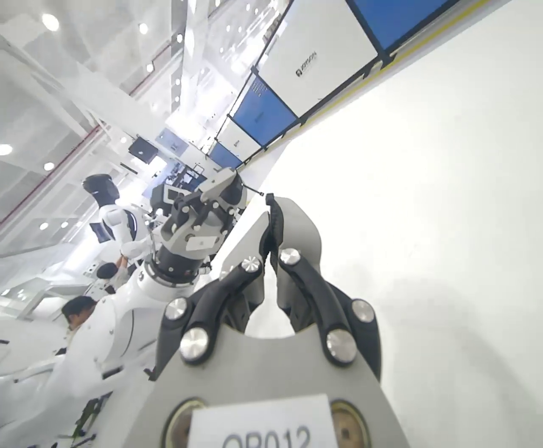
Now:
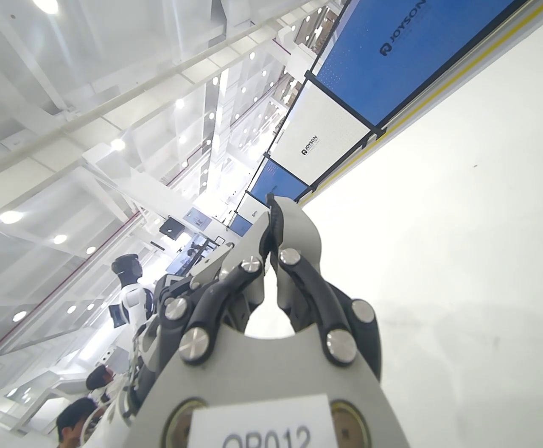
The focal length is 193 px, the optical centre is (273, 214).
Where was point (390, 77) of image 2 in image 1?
out of view
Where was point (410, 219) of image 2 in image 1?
[389, 163]
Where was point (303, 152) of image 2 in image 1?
[298, 72]
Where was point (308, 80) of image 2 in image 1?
out of view
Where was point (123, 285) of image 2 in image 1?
[100, 205]
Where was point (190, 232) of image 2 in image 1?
[165, 157]
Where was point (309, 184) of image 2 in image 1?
[298, 115]
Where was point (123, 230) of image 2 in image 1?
[84, 147]
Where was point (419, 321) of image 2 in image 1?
[373, 240]
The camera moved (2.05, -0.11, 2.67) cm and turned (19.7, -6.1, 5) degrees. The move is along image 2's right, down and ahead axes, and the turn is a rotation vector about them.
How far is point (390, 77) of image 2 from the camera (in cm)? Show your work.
In image 1: out of view, so can't triangulate
Estimated depth ≈ 184.2 cm
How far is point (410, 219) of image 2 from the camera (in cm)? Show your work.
In image 1: (389, 163)
Lens distortion: small
With the camera's turn undone = (389, 163) rotated by (-19.7, 6.1, -5) degrees = (411, 218)
Shift in x = 411 - 410 = 1 px, too small to triangulate
Estimated depth ≈ 24.3 cm
